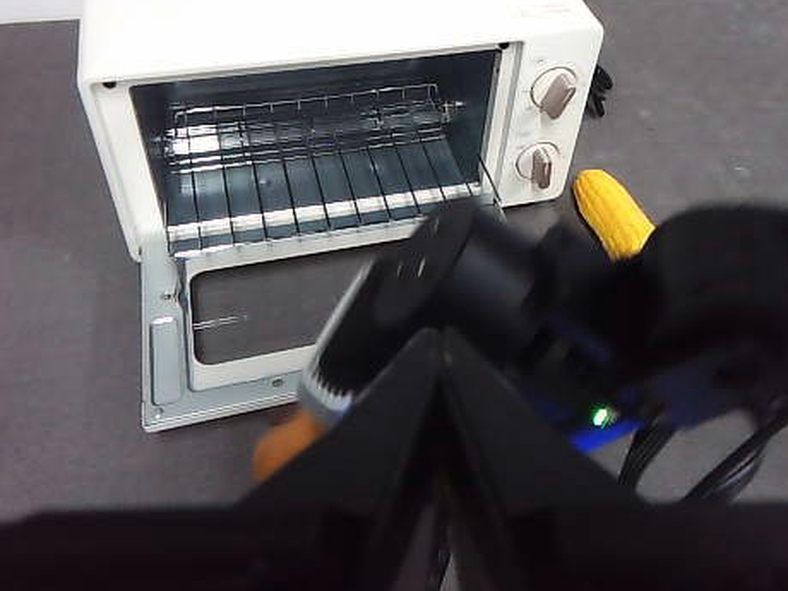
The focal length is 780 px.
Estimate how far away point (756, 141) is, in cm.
80.6
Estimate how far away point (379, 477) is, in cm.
8.4
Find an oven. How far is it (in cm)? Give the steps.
Pixel: (437, 41)
Edge pixels: (109, 182), (585, 92)
Apparent size = √((585 − 109)² + (182 − 92)²) = 484 px
Real size ≈ 35.0 cm
Depth = focal length × real size ÷ apparent size = 780 × 35.0 ÷ 484 = 56.4 cm
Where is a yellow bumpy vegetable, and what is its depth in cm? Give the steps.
Pixel: (608, 209)
Edge pixels: (591, 225), (631, 195)
Apparent size = √((631 − 591)² + (225 − 195)²) = 50 px
Real size ≈ 4.3 cm
Depth = focal length × real size ÷ apparent size = 780 × 4.3 ÷ 50 = 67.1 cm
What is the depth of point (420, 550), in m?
0.104
